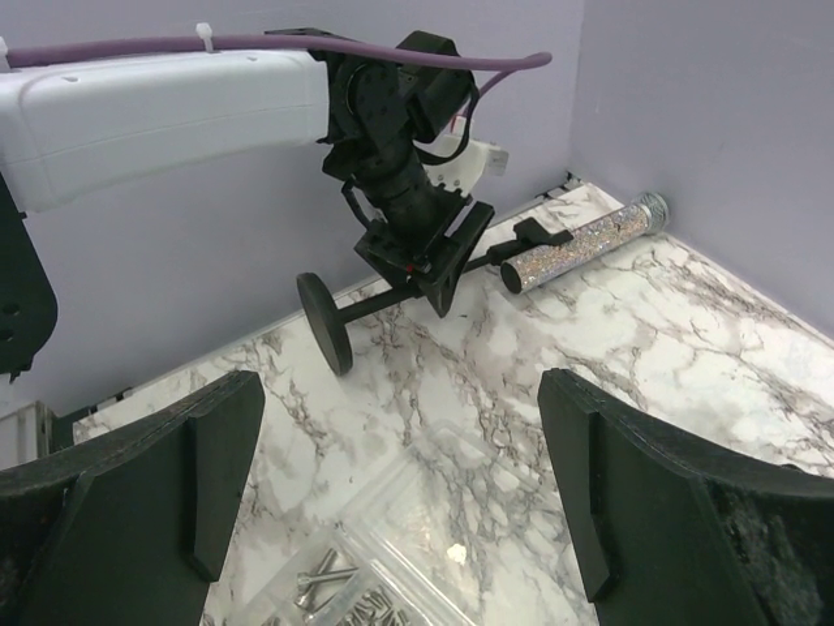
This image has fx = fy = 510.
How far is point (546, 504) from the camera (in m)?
0.431
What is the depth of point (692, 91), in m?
0.525
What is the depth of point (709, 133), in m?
0.529
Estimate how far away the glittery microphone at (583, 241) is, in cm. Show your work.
Physical span ≈ 3.7 cm
Edge pixels: (577, 229), (592, 258)
Span in the image = √((592 − 577)² + (258 − 229)²) = 33 px
Distance = focal length × physical span ÷ span in the image = 510 × 3.7 ÷ 33 = 57.2 cm
